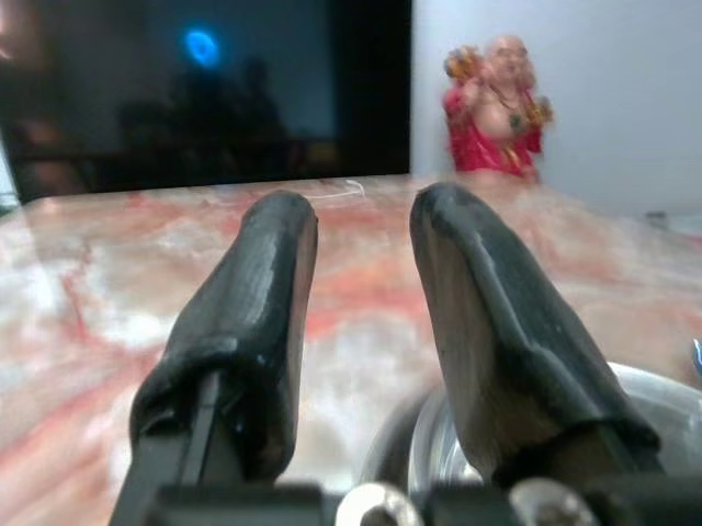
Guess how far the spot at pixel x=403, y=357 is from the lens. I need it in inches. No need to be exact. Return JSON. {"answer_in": 13}
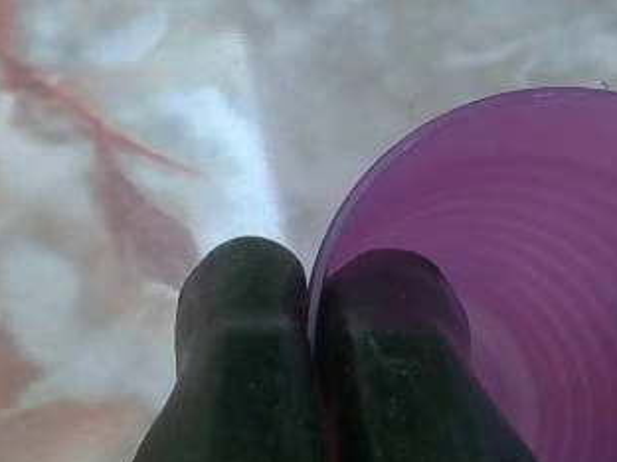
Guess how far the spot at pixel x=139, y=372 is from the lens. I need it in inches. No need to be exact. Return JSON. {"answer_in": 7}
